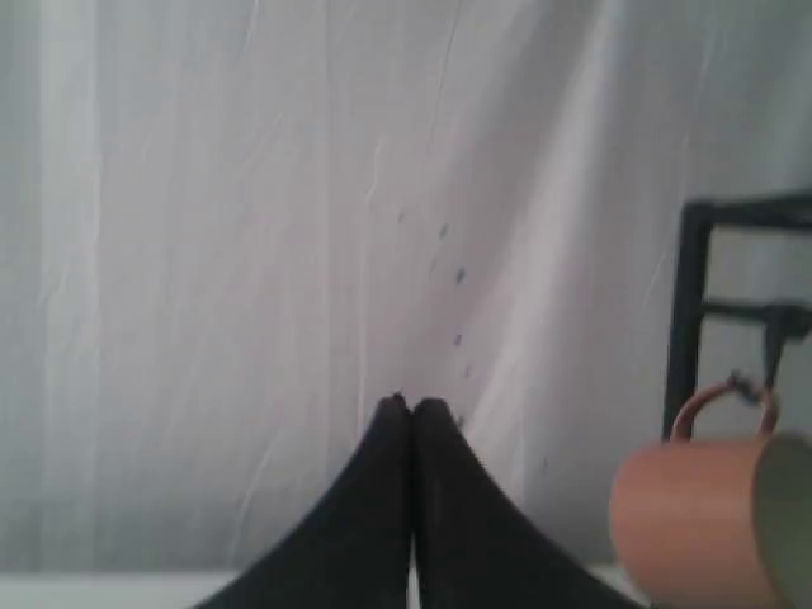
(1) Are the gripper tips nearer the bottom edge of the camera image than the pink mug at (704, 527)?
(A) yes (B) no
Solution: (B) no
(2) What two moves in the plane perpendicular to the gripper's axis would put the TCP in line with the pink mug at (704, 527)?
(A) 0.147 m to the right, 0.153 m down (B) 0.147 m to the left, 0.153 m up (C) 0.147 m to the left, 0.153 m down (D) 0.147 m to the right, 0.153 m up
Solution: (A) 0.147 m to the right, 0.153 m down
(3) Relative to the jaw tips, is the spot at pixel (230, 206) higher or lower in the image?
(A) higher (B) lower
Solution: (A) higher
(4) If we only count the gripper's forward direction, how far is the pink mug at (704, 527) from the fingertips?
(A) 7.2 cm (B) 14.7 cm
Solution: (B) 14.7 cm
